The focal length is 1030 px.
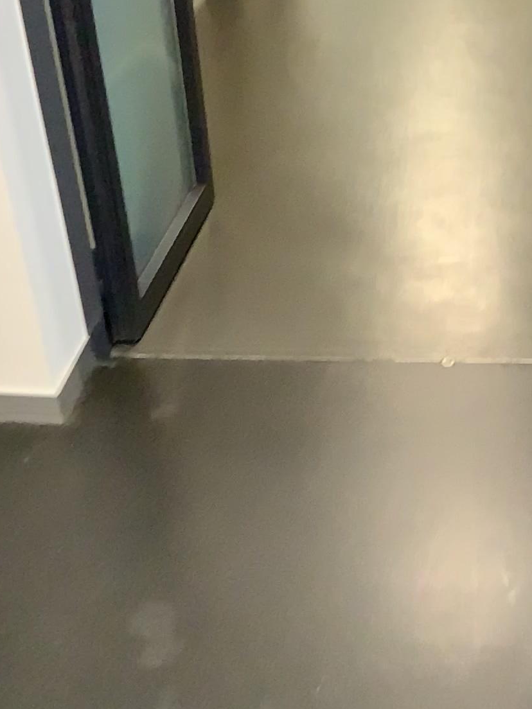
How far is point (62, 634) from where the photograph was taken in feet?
6.23

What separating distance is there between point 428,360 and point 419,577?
2.47 feet

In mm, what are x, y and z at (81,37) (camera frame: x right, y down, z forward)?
(-414, -717, 2357)

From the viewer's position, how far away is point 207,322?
280 cm

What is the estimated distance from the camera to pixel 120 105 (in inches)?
117

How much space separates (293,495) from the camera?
217cm

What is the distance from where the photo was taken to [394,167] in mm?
3579

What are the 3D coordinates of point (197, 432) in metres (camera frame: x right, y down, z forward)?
(-0.16, 0.18, 2.39)

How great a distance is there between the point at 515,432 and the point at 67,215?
1160 mm

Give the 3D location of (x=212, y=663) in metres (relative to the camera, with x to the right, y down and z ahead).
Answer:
(-0.09, 0.54, 1.81)

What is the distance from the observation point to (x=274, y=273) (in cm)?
299

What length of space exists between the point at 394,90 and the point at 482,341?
6.49 feet

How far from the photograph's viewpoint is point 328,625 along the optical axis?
6.10ft

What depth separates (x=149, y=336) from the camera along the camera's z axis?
277 cm

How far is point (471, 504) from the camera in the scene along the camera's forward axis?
82.3 inches

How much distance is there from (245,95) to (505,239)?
1681 mm
